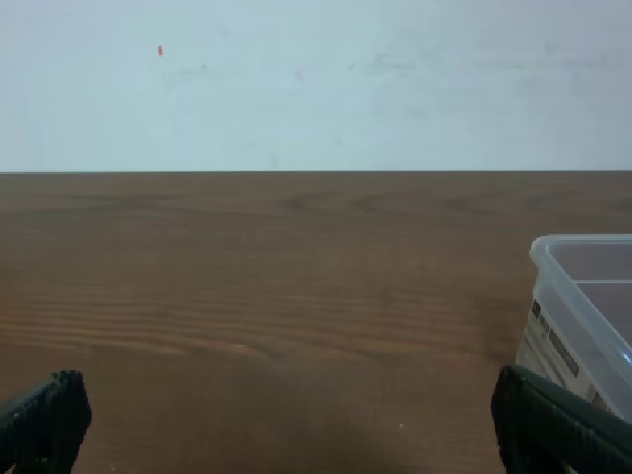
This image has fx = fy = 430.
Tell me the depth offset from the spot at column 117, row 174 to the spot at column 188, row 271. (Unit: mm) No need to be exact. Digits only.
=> -203
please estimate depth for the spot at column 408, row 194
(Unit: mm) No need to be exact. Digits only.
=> 562
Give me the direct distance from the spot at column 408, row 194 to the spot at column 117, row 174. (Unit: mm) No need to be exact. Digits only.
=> 419
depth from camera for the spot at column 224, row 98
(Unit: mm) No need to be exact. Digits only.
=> 568
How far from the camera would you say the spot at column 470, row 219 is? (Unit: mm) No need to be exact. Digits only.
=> 508
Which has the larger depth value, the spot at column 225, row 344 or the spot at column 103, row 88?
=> spot at column 103, row 88
